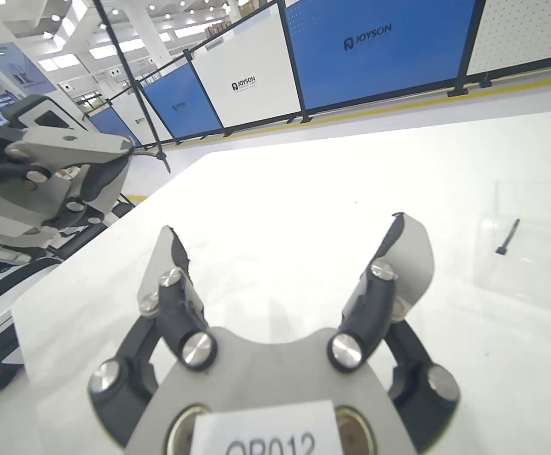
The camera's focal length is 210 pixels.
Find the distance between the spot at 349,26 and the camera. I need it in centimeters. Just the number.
166
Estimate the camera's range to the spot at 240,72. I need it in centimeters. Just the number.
230
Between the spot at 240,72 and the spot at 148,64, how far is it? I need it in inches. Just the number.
160
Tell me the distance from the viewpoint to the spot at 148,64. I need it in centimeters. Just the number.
459
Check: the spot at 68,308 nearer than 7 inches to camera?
nope
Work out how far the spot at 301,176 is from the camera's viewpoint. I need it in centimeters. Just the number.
38
